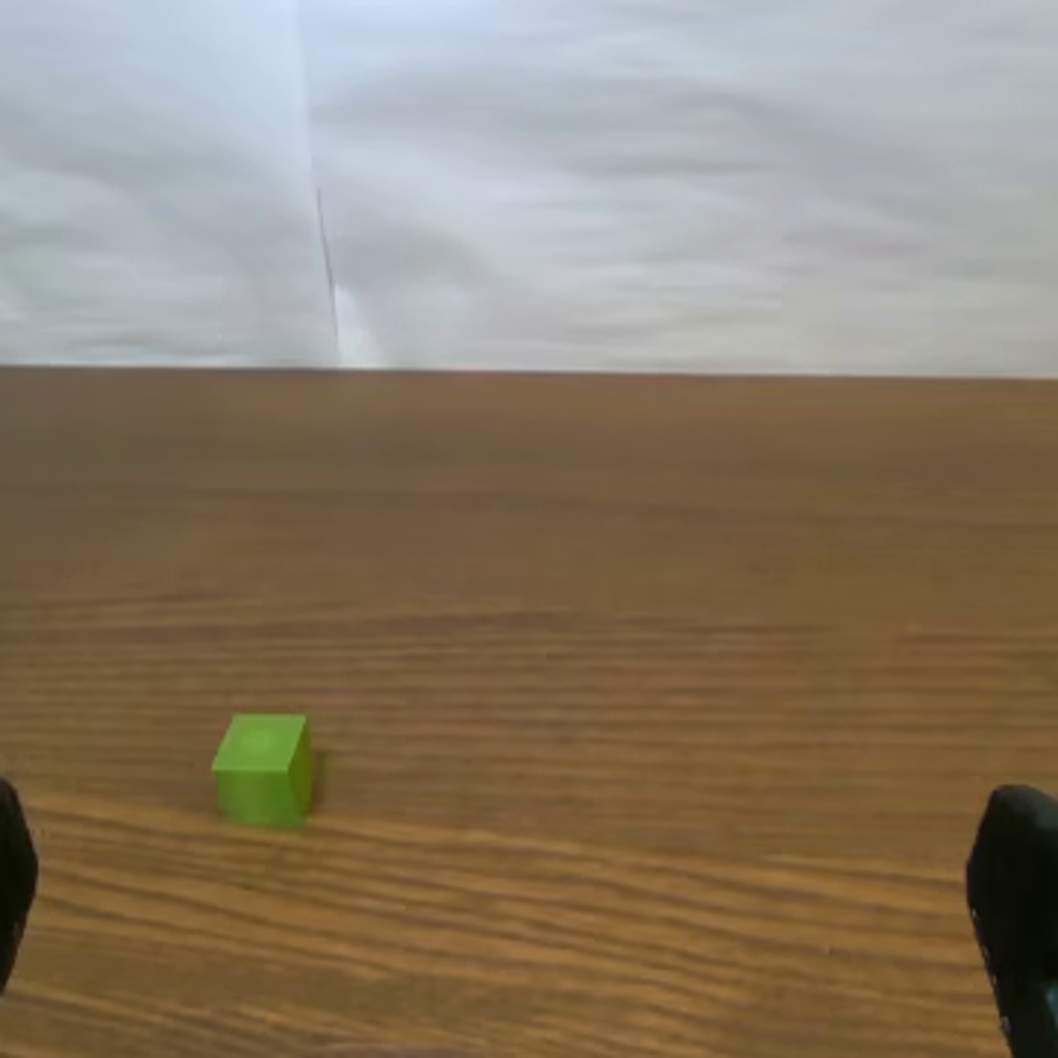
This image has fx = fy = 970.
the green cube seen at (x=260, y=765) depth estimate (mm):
321
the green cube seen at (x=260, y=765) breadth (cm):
3
